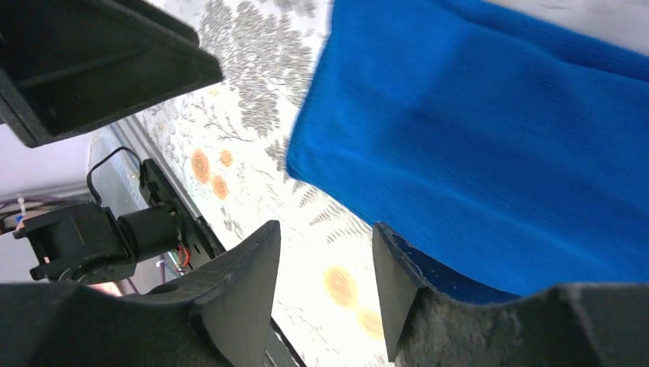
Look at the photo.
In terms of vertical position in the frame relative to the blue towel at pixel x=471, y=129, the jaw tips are further down.
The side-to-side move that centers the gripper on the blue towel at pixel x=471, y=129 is 8 cm right.
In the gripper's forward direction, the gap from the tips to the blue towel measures 6 cm.
